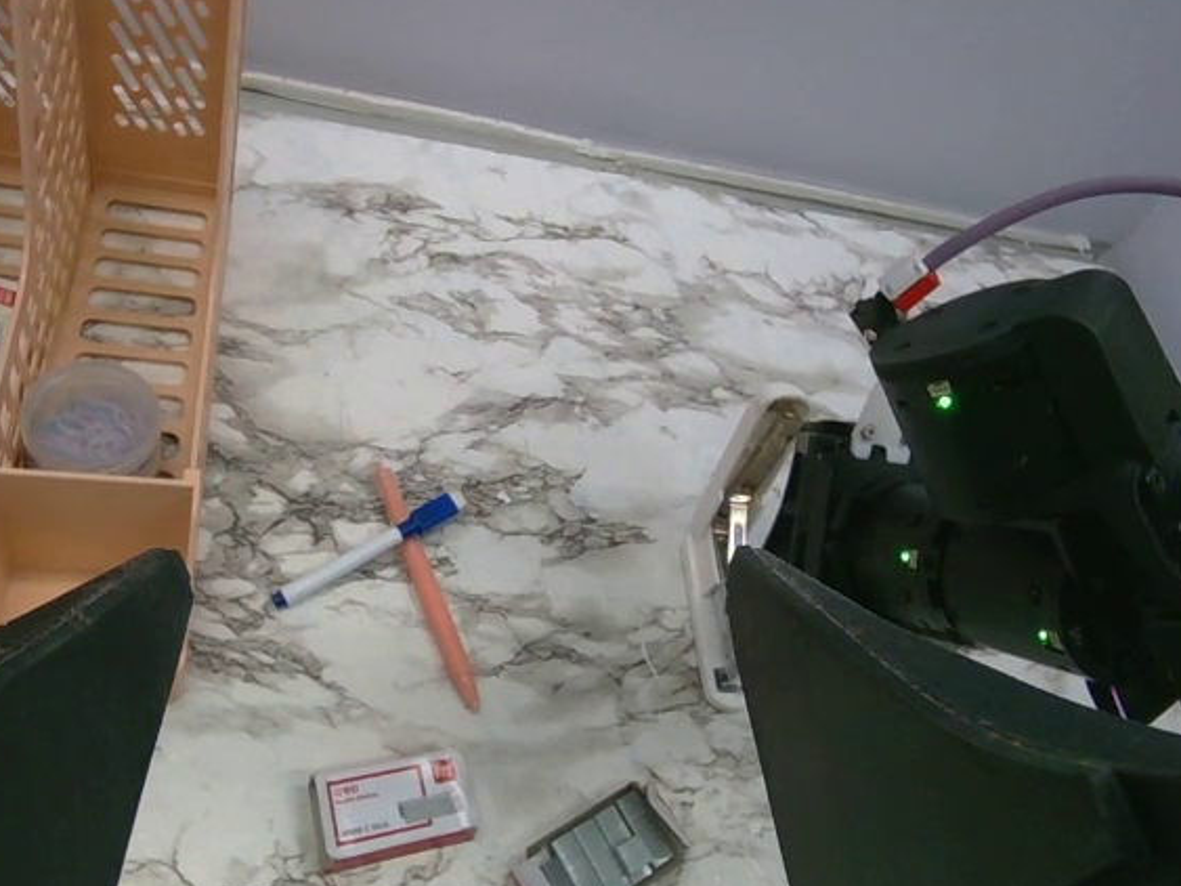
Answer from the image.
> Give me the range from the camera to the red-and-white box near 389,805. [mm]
394 mm
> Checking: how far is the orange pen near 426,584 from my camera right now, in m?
0.464 m
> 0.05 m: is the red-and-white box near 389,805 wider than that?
no
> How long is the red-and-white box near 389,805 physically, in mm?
66 mm
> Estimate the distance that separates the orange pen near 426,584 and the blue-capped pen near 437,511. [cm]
3.8 cm
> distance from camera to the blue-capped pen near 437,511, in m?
0.473 m
